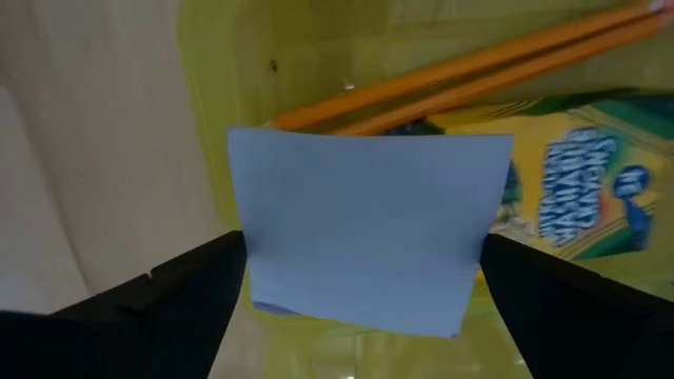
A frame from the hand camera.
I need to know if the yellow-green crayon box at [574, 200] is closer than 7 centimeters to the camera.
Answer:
No
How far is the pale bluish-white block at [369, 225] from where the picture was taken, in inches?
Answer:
4.1 inches
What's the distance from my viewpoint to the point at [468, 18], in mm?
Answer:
139 millimeters
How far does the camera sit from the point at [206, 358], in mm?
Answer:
82 millimeters
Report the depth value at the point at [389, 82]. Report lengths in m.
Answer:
0.138 meters
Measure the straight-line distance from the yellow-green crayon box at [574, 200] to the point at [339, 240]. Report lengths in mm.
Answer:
112 millimeters
